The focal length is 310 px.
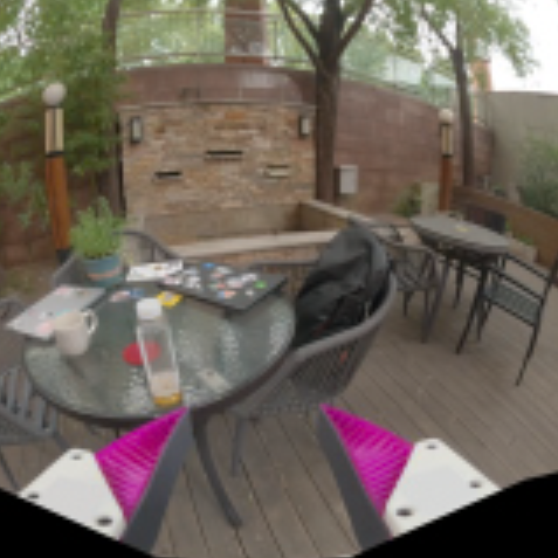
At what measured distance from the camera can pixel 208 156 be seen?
3469 millimetres

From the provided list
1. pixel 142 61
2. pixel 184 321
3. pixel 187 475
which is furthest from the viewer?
pixel 142 61

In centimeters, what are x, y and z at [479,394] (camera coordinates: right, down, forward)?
(128.3, 70.7, 151.7)

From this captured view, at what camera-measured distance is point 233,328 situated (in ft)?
2.403

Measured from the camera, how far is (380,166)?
14.740ft

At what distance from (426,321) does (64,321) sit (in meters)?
2.244

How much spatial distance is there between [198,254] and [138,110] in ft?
7.701

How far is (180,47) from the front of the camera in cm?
292.1

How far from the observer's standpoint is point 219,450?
4.051 ft

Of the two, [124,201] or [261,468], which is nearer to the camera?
[261,468]

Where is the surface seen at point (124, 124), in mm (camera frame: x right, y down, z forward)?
(-1775, -1853, 2945)

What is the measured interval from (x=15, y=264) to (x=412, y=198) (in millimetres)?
6347

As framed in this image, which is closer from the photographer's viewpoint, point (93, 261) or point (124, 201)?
point (93, 261)

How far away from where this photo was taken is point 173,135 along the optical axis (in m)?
3.231

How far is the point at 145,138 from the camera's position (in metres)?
3.116

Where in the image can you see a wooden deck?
(528,391)

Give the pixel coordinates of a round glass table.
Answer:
[243,342]

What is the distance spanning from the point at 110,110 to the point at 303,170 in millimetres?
2558

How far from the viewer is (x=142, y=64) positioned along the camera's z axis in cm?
284.8

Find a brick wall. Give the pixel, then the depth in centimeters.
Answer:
[219,145], 347.6 centimeters
